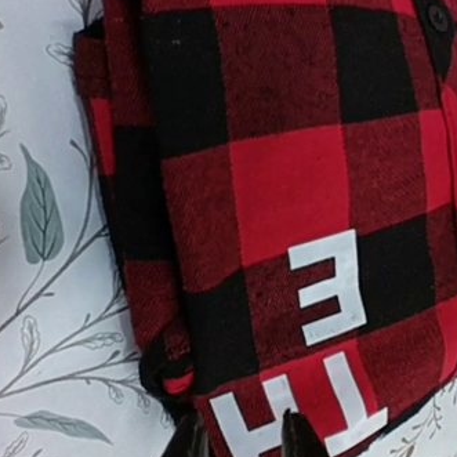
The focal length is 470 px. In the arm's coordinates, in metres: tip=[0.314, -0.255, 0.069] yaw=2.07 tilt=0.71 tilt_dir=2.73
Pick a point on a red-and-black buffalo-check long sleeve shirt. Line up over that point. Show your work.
Red-and-black buffalo-check long sleeve shirt: pixel (308, 89)
Going straight down, the gripper lands at: (158, 363)
Error right in the image ≈ 0.042 m
Error up in the image ≈ 0.081 m
Image right, in the arm's axes = (cos(yaw), sin(yaw)) = (cos(2.07), sin(2.07)) = (-0.479, 0.878)
Image up, in the arm's axes = (-sin(yaw), cos(yaw)) = (-0.878, -0.479)
Move = error right × image right + error up × image up = 0.042 × (-0.479, 0.878) + 0.081 × (-0.878, -0.479) = (-0.091, -0.002) m
Goal = tip + move = (0.314, -0.255) + (-0.091, -0.002) = (0.223, -0.257) m
Distance to move = √((-0.091)² + (-0.002)²) = 0.091 m
Lined up before moving (within 0.02 m)? 0.091 ≥ 0.02, so no
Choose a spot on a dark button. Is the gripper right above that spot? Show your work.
Dark button: pixel (436, 15)
Going straight down, the gripper lands at: (158, 363)
Error right in the image ≈ 0.114 m
Error up in the image ≈ 0.122 m
Image right, in the arm's axes = (cos(yaw), sin(yaw)) = (cos(2.07), sin(2.07)) = (-0.479, 0.878)
Image up, in the arm's axes = (-sin(yaw), cos(yaw)) = (-0.878, -0.479)
Move = error right × image right + error up × image up = 0.114 × (-0.479, 0.878) + 0.122 × (-0.878, -0.479) = (-0.162, 0.042) m
Goal = tip + move = (0.314, -0.255) + (-0.162, 0.042) = (0.152, -0.213) m
Distance to move = √((-0.162)² + 0.042²) = 0.167 m
Lined up (within 0.02 m)? 0.167 ≥ 0.02, so no
